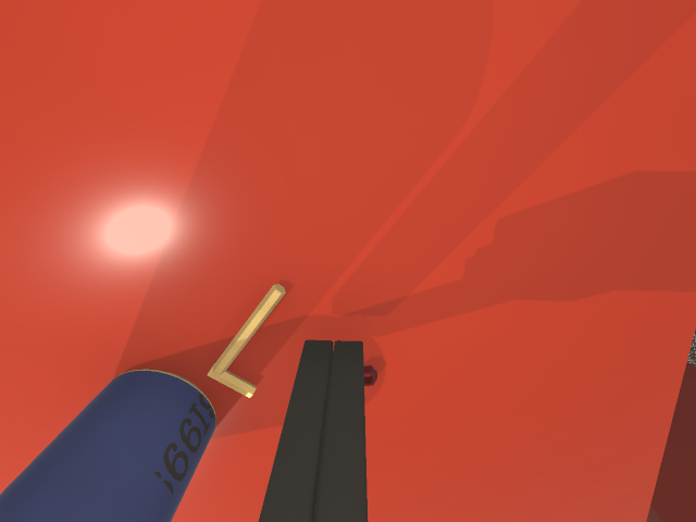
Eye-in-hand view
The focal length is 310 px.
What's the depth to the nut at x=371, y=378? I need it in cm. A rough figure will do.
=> That's 17 cm.
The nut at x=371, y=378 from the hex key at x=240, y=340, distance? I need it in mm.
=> About 73 mm, straight-line.
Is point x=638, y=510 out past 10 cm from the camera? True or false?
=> True
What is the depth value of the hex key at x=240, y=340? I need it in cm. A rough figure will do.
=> Close to 16 cm.
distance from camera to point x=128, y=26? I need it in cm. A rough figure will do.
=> That's 11 cm.
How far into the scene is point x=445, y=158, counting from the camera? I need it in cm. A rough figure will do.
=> Point x=445, y=158 sits about 12 cm away.
